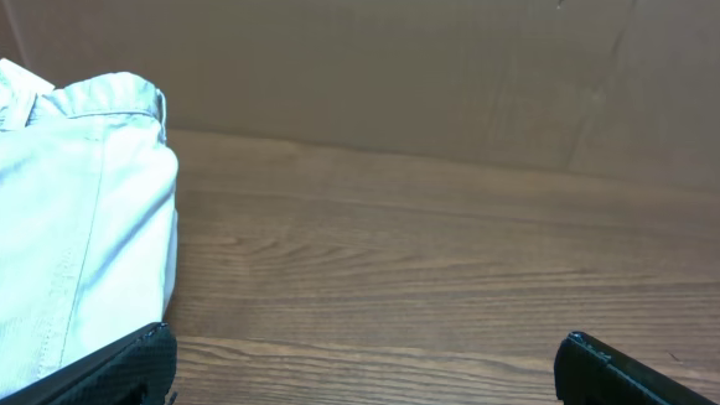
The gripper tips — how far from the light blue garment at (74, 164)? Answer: 24.4 cm
